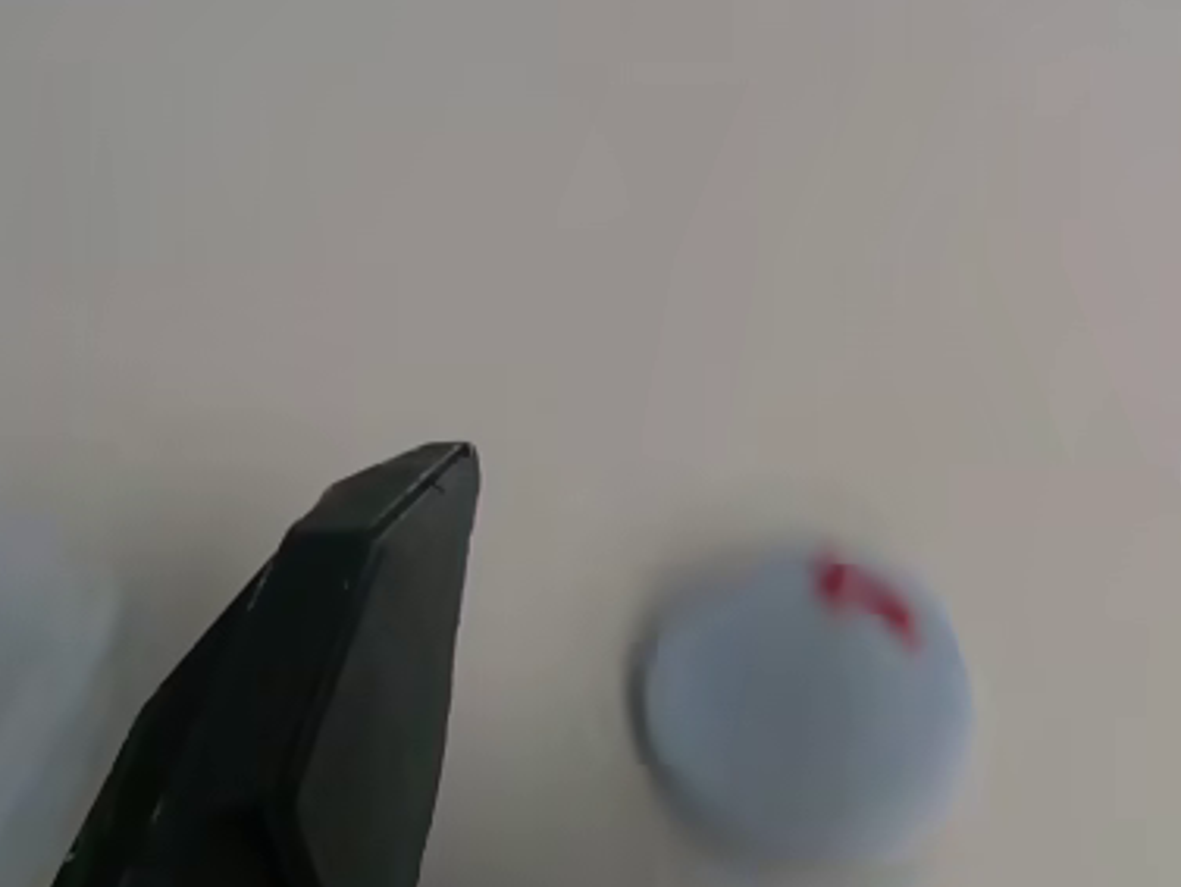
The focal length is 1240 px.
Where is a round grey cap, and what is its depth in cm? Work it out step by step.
Pixel: (803, 700)
Edges: (628, 705), (969, 705)
Size in pixels = 969 - 628 = 341 px
Actual size: about 5.1 cm
Depth = focal length * actual size / size in pixels = 1240 * 5.1 / 341 = 18.5 cm
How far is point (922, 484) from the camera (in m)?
0.207
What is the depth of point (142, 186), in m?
0.243
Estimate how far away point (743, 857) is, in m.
0.169
